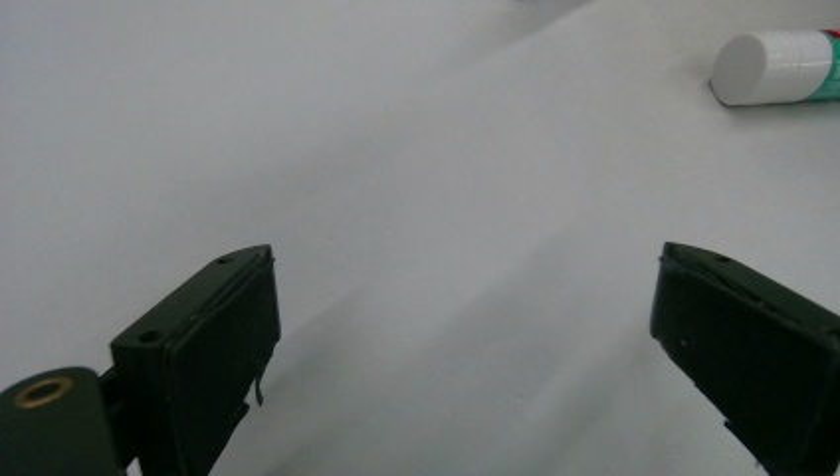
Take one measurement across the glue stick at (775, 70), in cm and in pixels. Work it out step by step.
True span ≈ 2.4 cm
Opposite edges: (774, 32), (776, 101)
Span in the image = sqrt((776 - 774)^2 + (101 - 32)^2) = 69 px
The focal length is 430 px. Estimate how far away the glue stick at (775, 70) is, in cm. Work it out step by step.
Depth = focal length * true span / span in the image = 430 * 2.4 / 69 = 15.0 cm
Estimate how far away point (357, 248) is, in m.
0.13
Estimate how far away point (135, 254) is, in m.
0.13
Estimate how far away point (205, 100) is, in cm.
15.8
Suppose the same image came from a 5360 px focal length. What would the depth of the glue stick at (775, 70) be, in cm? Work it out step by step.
Depth = focal length * true span / span in the image = 5360 * 2.4 / 69 = 186.4 cm
